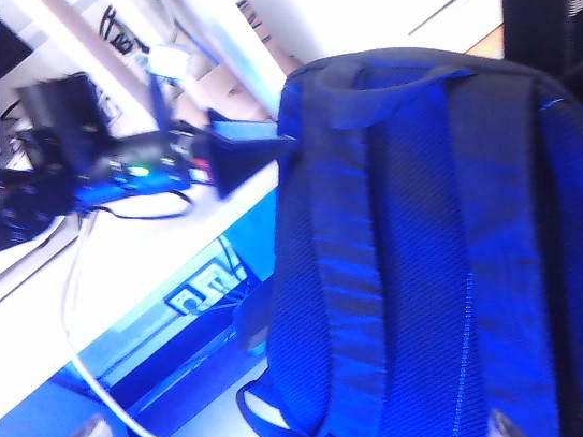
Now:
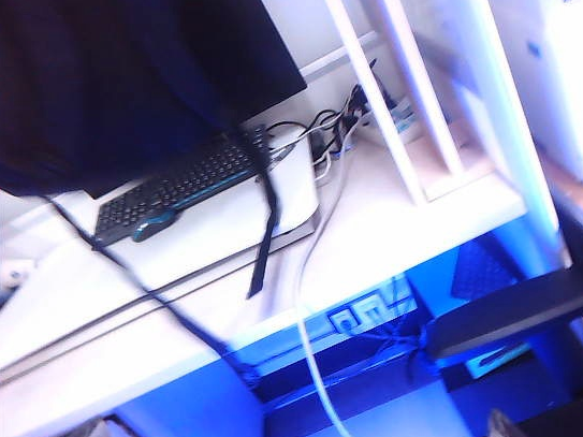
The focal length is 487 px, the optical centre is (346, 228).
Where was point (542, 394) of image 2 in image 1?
hidden
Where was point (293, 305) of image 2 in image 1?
[62, 337]
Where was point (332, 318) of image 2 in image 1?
[171, 302]
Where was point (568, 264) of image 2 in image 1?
hidden
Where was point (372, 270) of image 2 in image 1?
[150, 267]
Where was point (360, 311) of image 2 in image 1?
[201, 286]
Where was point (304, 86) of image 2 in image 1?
[30, 50]
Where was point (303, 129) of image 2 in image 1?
hidden
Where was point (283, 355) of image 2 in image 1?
[130, 356]
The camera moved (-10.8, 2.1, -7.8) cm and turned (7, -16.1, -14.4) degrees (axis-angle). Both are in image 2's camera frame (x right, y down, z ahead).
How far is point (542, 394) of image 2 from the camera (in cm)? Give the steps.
Match in image 1: hidden, so can't triangulate
Estimated depth: about 81.4 cm
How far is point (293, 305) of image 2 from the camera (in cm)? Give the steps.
Match in image 1: (62, 337)
Lens distortion: small
Corrected for the turn = (62, 337) rotated by (-7, 16.1, 14.4) degrees = (195, 332)
Disparity in x = 195 - 293 = -98 px
Pixels from centre = 195 - 346 = -151 px
Depth = (focal length * move right - pixels from centre * move ahead) / disparity = (487 * (-10.8) - (-151) * (-7.8)) / (-98) = (-5259.6 - 1177.8) / (-98) = -6437.4 / (-98) = 65.7 cm
